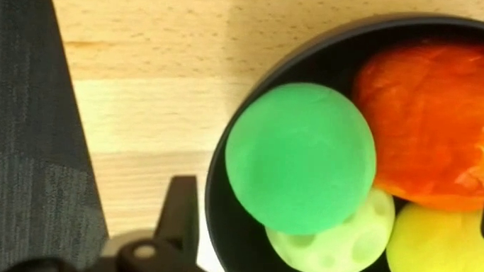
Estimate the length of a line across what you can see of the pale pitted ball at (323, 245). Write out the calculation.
Physical size ~ 5.4 cm
Edges: (284, 261), (394, 219)
Apparent size = sqrt((394 - 284)**2 + (261 - 219)**2) = 118 px
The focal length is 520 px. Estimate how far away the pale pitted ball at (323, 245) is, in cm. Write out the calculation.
Depth = focal length * physical size / apparent size = 520 * 5.4 / 118 = 23.8 cm
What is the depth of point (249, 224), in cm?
26.1
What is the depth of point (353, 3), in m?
0.24
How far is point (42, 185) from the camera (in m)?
1.35
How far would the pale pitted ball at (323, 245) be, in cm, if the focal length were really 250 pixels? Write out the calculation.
Depth = focal length * physical size / apparent size = 250 * 5.4 / 118 = 11.4 cm
